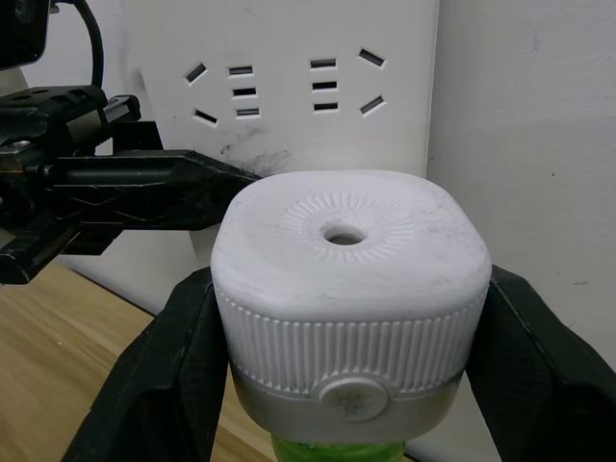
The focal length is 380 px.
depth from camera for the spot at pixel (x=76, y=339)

The spot at pixel (x=76, y=339) is at a depth of 0.413 m.

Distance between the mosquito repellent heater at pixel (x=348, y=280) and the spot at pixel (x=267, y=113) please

The mosquito repellent heater at pixel (x=348, y=280) and the spot at pixel (x=267, y=113) sit about 0.067 m from each other.

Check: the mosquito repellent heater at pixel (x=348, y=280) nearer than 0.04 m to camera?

no

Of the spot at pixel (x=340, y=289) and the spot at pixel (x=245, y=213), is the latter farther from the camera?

yes

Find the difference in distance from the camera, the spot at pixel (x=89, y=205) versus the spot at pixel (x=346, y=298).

Along the depth axis, the spot at pixel (x=89, y=205) lies beyond the spot at pixel (x=346, y=298) by 0.052 m.

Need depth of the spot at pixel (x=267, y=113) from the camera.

The spot at pixel (x=267, y=113) is at a depth of 0.112 m.

